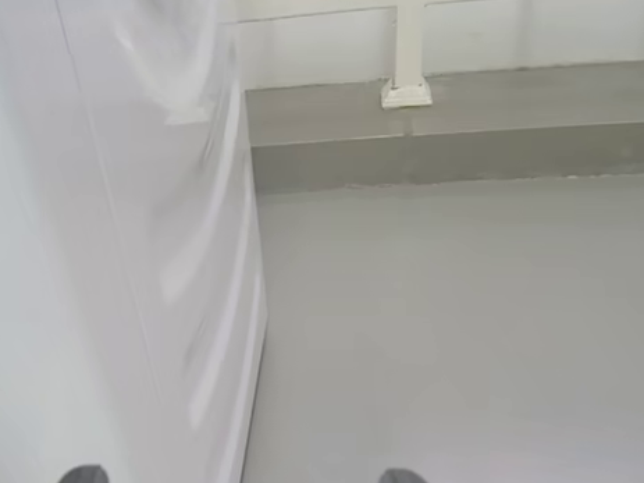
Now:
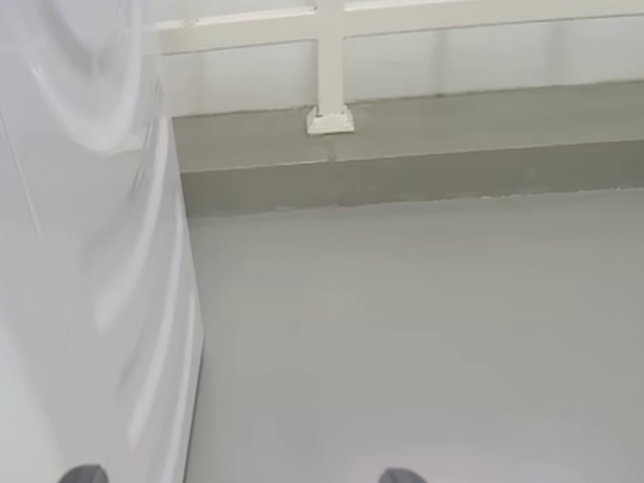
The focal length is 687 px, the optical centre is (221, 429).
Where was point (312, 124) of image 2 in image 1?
[387, 97]
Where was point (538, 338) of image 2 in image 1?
[631, 329]
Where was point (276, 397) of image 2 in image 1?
[341, 383]
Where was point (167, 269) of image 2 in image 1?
[234, 243]
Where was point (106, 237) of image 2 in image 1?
[175, 202]
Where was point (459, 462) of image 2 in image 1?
[542, 461]
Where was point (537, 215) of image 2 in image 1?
[629, 196]
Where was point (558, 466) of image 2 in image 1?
out of view
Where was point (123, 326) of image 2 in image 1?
[188, 300]
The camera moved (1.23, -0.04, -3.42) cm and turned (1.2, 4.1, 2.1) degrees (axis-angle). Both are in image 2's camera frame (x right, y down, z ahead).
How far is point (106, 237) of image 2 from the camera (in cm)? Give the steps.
Same point in image 1: (175, 202)
Lens distortion: small
Without the rotation = (175, 202) rotated by (-1.2, -4.1, -2.1) degrees = (118, 219)
Shift in y = 219 - 237 = -18 px
Pixels from centre = 219 - 429 = -210 px
Depth = (focal length * move down - pixels from centre * move ahead) / shift = (687 * (-0.04) - (-210) * (-3.42)) / (-18) = (-27.48 - 718.2) / (-18) = -745.68 / (-18) = 41.4 cm
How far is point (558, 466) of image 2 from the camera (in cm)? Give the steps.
Same point in image 1: out of view, so can't triangulate
Depth: about 62.1 cm
